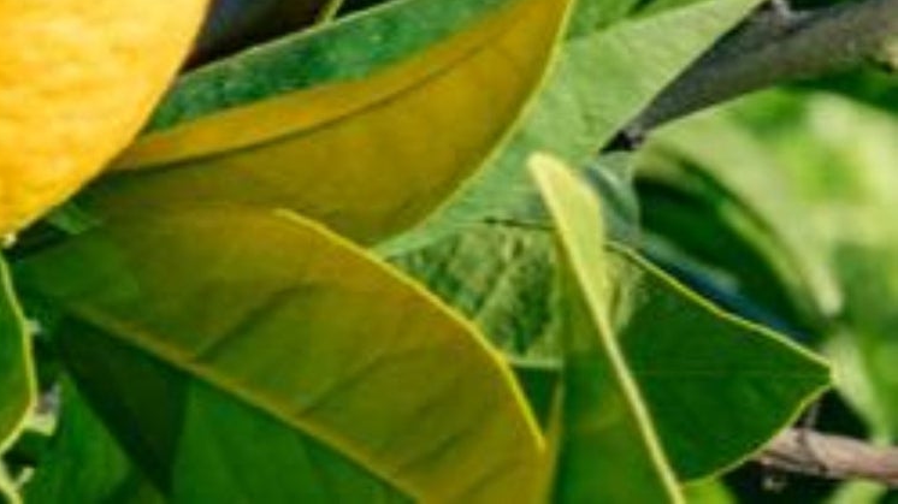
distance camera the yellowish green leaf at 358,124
About 20.1 inches
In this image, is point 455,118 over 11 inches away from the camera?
Yes
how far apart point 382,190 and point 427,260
About 1.5 inches
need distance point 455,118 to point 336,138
About 0.6 inches
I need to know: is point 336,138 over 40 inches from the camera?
No
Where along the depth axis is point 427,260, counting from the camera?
About 21.6 inches
